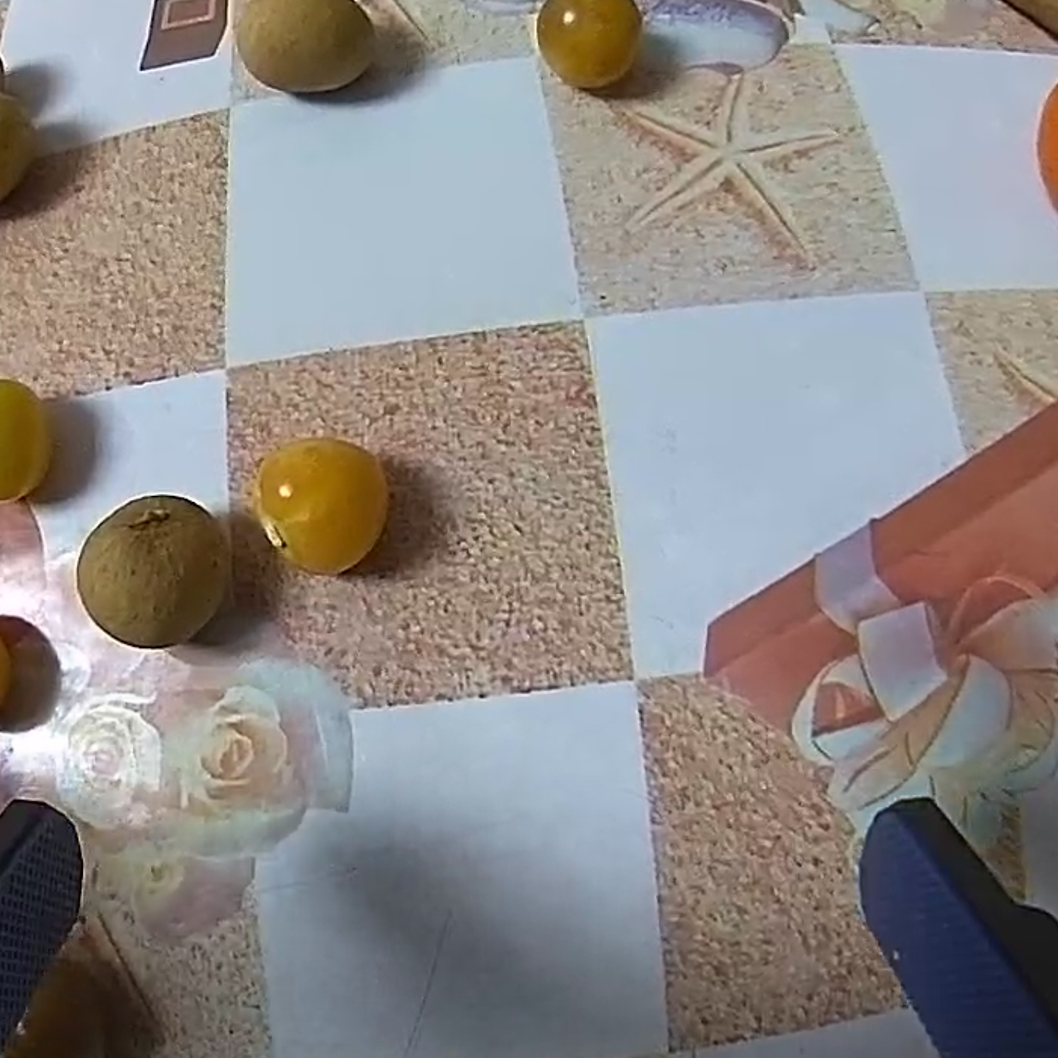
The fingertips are 1.8 centimeters off the tabletop.
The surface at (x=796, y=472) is 0.0 centimeters above the tabletop.
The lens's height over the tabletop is 15.1 centimeters.
